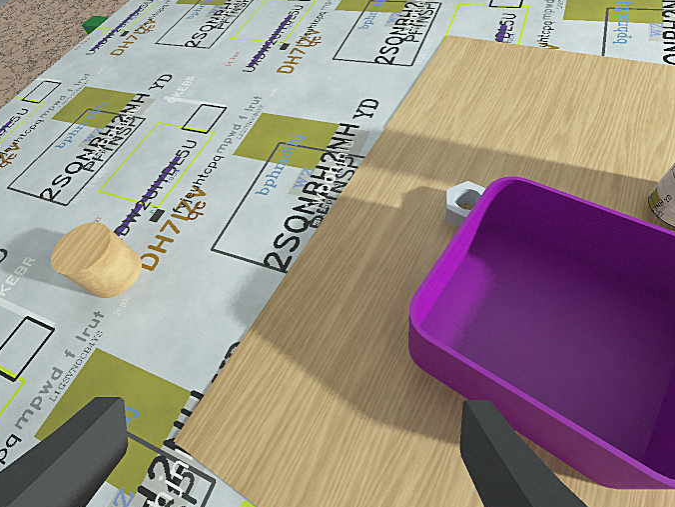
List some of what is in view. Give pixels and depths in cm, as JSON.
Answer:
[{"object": "bin", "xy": [568, 331], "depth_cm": 28.9}, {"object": "cylinder", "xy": [97, 260], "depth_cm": 33.6}, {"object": "nut", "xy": [460, 196], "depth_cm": 35.9}]

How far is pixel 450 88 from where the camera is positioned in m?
0.459

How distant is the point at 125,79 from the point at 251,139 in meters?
0.290

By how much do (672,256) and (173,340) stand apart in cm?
39.0

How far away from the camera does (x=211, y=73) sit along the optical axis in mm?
561

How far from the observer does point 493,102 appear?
1.426 ft

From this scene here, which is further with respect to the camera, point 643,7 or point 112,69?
point 112,69

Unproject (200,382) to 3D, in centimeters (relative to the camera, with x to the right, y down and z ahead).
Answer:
(-11.5, 10.7, 31.5)

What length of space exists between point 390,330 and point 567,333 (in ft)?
0.434

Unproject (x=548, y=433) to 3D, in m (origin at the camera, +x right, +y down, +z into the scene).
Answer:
(0.125, 0.106, 0.226)

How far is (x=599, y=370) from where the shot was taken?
0.892 ft

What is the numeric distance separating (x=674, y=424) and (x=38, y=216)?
0.623 m

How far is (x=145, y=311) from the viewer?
359mm

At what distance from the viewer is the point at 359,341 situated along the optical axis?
1.022 ft

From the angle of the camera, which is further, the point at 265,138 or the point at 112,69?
the point at 112,69

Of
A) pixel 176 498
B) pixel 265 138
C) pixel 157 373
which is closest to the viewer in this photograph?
pixel 176 498

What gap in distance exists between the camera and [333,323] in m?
0.323

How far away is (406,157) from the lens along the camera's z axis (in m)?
0.410
